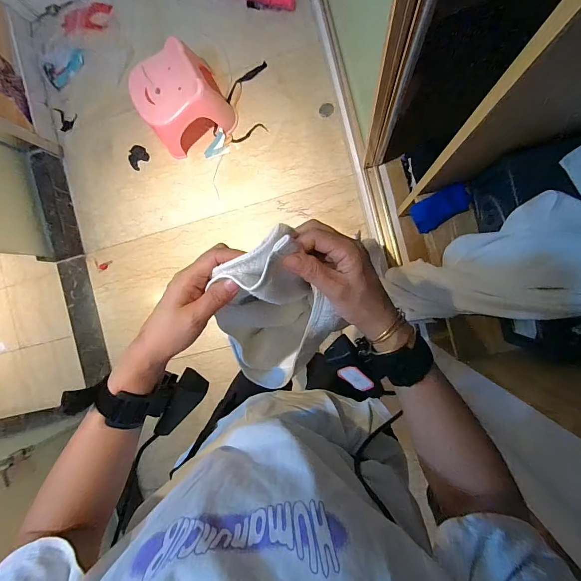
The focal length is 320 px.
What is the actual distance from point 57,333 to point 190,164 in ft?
3.700

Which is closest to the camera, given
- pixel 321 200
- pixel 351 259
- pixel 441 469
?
pixel 351 259

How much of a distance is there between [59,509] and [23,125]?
67.39 inches

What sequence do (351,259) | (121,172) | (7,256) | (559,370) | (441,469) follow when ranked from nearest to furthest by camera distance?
(351,259) → (441,469) → (559,370) → (121,172) → (7,256)

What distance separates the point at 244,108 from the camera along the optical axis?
137.8 centimetres

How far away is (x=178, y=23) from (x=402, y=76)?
1.282 meters

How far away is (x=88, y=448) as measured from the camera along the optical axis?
0.952ft

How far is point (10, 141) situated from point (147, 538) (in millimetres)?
1771

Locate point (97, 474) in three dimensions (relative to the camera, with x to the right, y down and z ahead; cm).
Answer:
(-17.6, 16.7, 29.3)

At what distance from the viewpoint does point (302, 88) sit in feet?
4.422

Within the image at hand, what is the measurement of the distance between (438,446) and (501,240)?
1.855 ft

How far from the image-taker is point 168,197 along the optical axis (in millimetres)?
1430

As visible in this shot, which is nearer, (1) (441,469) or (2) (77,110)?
(1) (441,469)

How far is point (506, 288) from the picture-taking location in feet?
2.225

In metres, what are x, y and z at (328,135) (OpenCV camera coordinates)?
(0.154, -0.633, 1.315)

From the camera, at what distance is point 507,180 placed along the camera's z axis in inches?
26.67

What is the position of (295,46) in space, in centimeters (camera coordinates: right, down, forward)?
(2.0, -101.2, 133.6)

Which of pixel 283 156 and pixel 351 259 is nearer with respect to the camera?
pixel 351 259

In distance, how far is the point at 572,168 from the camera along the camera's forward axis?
62.0cm

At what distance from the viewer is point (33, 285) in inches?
62.53

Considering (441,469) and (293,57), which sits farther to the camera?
(293,57)

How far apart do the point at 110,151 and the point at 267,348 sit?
144.9 centimetres

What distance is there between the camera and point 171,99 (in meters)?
1.195
